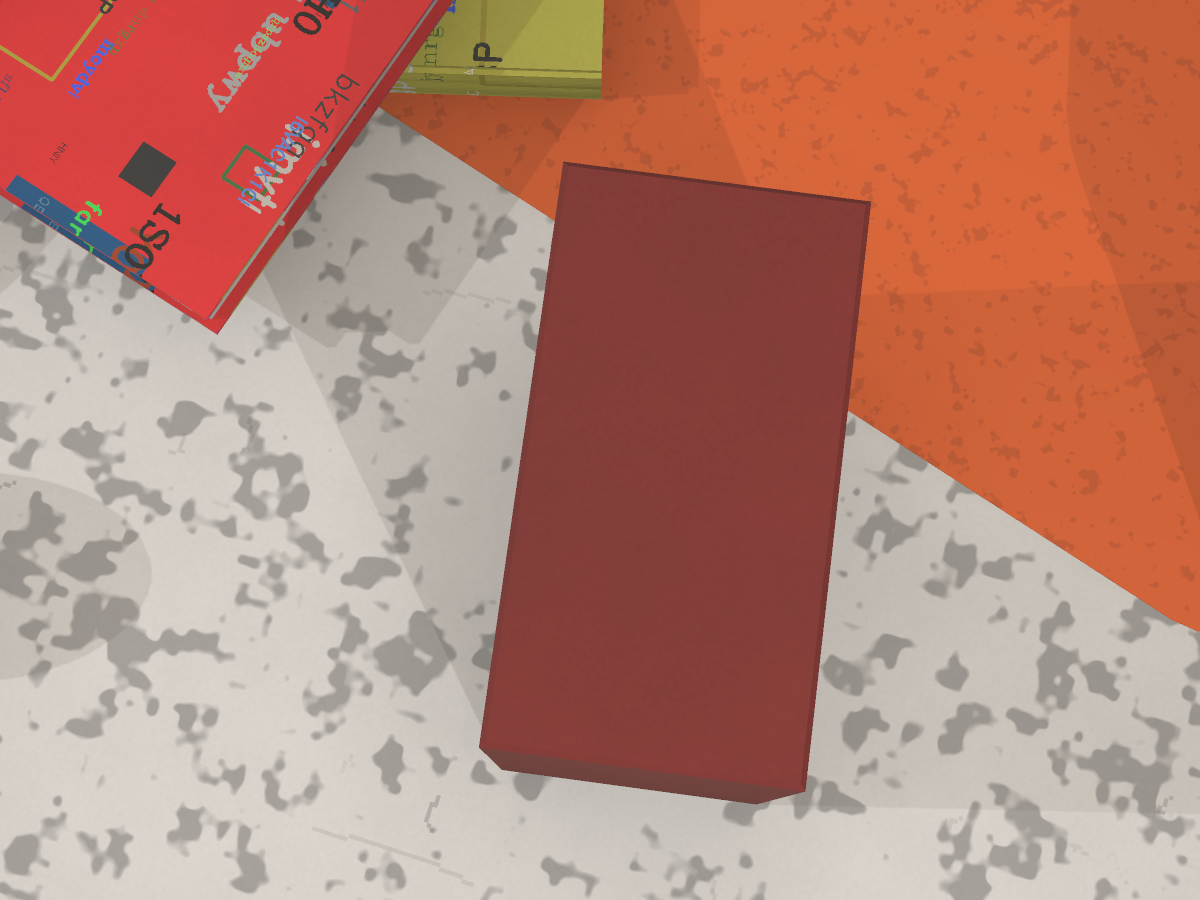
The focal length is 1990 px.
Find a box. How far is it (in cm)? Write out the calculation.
Position in the image: (678, 487)
Edge pixels: (520, 464), (836, 505)
Apparent size = √((836 − 520)² + (505 − 464)²) = 319 px
Physical size ≈ 4.1 cm
Distance from the camera = focal length × physical size / apparent size = 1990 × 4.1 / 319 = 25.6 cm
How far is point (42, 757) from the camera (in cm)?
32.3
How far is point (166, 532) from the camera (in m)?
0.33
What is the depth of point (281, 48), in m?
0.33
